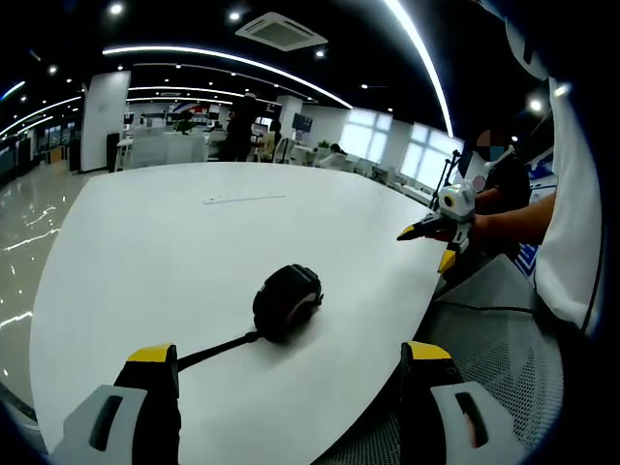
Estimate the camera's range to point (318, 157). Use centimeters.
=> It's about 386.6 cm away.
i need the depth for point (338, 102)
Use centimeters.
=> 531.9 cm from the camera.
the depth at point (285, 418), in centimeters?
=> Close to 15.2 cm.
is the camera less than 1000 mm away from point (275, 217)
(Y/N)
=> Y
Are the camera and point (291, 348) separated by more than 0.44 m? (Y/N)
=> N
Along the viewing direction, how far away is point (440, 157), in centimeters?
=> Its depth is about 408.9 cm.
